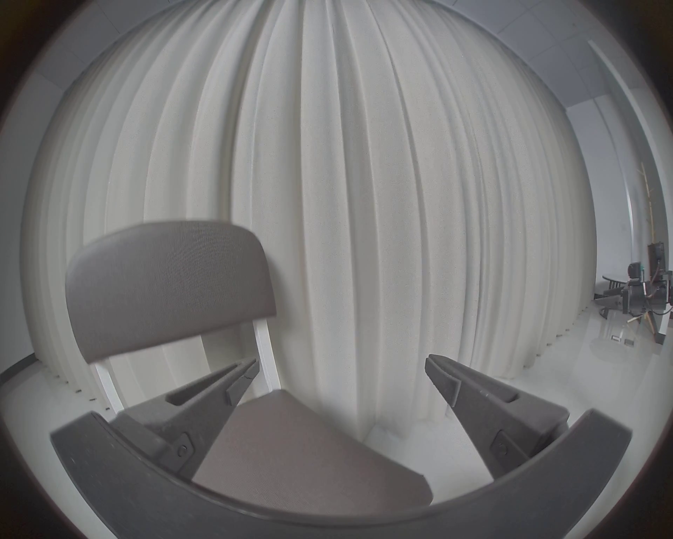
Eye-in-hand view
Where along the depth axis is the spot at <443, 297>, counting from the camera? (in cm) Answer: Roughly 54.3 cm.
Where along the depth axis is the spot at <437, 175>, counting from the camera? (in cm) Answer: Roughly 49.6 cm.
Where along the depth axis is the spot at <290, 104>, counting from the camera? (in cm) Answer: Roughly 39.8 cm.
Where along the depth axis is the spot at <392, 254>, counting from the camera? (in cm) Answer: Roughly 50.7 cm.
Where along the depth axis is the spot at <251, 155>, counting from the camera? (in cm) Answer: Roughly 39.5 cm.
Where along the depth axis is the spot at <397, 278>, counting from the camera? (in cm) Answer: Roughly 51.6 cm.
